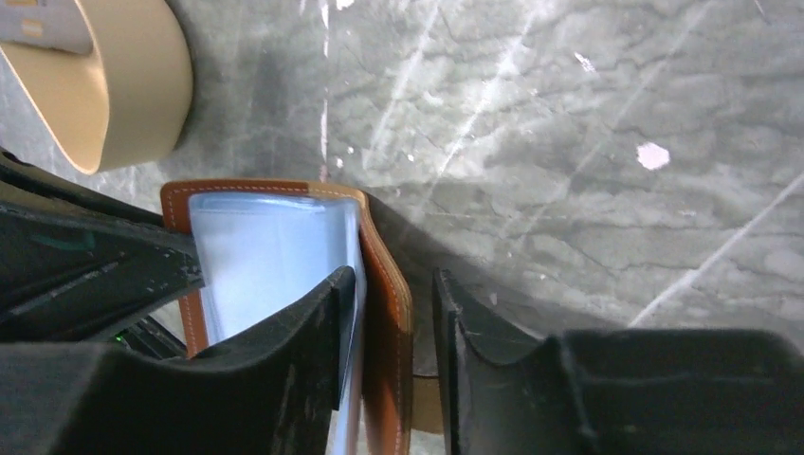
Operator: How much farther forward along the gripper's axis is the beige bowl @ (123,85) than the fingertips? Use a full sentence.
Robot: Along the tool axis, the beige bowl @ (123,85) sits beyond the tool tip by 7.8 cm.
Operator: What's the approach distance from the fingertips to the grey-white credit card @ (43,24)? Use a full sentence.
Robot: Along the tool axis, the grey-white credit card @ (43,24) sits beyond the tool tip by 15.5 cm.
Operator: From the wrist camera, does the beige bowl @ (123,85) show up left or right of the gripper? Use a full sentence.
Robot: The side of the gripper that the beige bowl @ (123,85) is on is the left.
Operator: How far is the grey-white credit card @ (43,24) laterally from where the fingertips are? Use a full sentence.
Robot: The lateral shift required before the jaws line up with the grey-white credit card @ (43,24) is 20.3 cm to the left.
